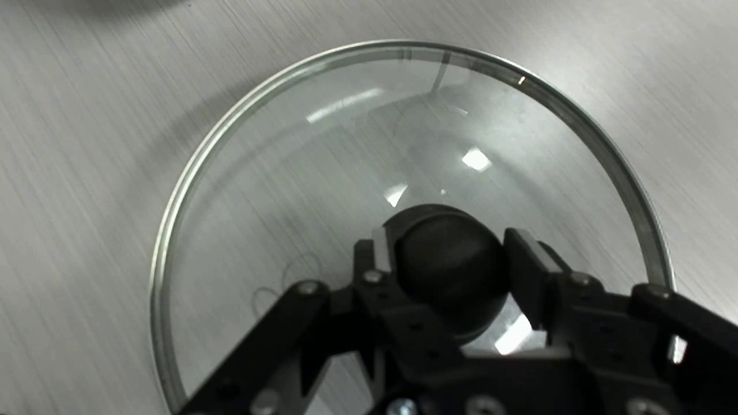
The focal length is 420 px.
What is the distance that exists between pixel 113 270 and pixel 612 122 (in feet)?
1.032

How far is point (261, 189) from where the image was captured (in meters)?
0.231

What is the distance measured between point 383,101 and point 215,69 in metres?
0.114

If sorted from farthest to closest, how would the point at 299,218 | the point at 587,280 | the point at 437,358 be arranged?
1. the point at 299,218
2. the point at 587,280
3. the point at 437,358

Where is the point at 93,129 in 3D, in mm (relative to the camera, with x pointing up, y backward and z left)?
(49, -260, 170)

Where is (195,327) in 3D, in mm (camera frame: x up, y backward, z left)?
(-64, -228, 94)

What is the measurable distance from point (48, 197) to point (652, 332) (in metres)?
0.299

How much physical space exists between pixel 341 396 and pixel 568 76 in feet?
0.802

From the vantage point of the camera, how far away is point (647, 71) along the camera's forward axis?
283 mm

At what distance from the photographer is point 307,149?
237 millimetres

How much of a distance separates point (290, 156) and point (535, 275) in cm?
14.7

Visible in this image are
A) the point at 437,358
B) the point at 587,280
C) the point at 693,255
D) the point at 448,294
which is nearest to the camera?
the point at 437,358

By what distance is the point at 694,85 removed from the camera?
0.922 ft

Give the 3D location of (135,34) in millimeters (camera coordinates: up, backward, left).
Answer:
(115, -278, 155)

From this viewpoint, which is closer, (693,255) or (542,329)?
(542,329)

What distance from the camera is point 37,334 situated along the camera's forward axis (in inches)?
8.97

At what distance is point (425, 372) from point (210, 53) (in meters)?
0.261

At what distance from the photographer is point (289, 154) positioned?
236 millimetres

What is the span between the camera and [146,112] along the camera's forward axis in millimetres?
264

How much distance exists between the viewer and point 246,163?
232mm

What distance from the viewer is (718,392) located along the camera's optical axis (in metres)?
0.100

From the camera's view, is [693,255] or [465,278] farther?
[693,255]

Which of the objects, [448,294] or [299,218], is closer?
[448,294]
